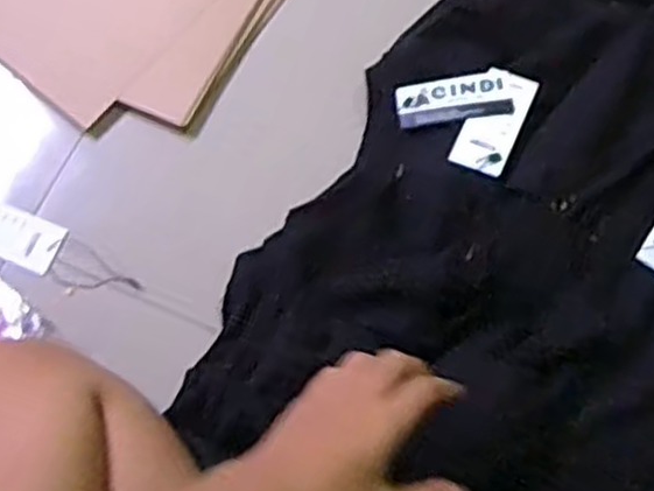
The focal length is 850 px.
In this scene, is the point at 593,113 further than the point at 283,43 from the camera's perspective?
No

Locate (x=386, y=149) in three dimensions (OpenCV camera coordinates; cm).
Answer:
(4.7, -7.6, 66.5)

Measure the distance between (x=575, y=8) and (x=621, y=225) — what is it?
184 mm

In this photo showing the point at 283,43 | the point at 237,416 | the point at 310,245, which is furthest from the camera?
the point at 283,43

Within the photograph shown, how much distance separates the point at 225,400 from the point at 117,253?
0.526 feet

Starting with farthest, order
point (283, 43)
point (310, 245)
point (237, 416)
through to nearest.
point (283, 43)
point (310, 245)
point (237, 416)

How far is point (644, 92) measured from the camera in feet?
2.097

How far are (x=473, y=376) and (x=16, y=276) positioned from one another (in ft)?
1.163

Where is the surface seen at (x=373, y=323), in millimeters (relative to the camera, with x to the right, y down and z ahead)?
(33, 53, 601)

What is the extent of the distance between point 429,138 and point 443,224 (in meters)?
0.076

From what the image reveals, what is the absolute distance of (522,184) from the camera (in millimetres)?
631

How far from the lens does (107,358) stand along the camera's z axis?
0.644 meters

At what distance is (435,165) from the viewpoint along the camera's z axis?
2.136 feet

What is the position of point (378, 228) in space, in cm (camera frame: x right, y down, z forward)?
(3.8, -1.4, 63.5)

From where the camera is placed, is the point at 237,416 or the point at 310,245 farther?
the point at 310,245

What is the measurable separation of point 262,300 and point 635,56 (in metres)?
0.342

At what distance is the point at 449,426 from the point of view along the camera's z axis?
584 mm

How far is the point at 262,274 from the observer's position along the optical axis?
0.648 meters

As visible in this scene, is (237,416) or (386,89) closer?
(237,416)

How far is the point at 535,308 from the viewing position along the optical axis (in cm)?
60.5

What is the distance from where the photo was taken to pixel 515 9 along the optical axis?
0.686m

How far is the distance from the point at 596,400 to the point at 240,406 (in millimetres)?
242

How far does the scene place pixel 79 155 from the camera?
0.700 meters
